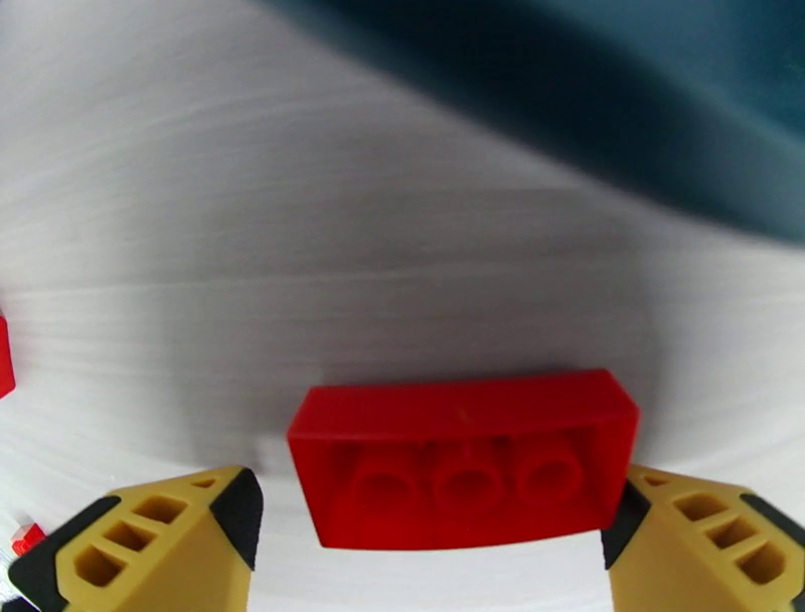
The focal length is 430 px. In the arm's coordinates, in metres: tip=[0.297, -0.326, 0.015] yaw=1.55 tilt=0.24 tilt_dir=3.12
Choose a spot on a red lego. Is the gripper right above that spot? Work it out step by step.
Red lego: at (504, 460)
Going straight down, the gripper lands at: (425, 505)
Error right in the picture ≈ 0.014 m
Error up in the picture ≈ 0.022 m
Picture right, in the arm's axes = (cos(yaw), sin(yaw)) = (cos(1.55), sin(1.55)) = (0.021, 1.000)
Picture up, in the arm's axes = (-sin(yaw), cos(yaw)) = (-1.000, 0.021)
Move = error right * picture right + error up * picture up = 0.014 * (0.021, 1.000) + 0.022 * (-1.000, 0.021) = (-0.022, 0.014) m
Goal = tip + move = (0.297, -0.326) + (-0.022, 0.014) = (0.275, -0.312) m
Length of the move = sqrt((-0.022)^2 + 0.014^2) = 0.026 m
Lined up (within 0.02 m)? 0.026 >= 0.02, so no
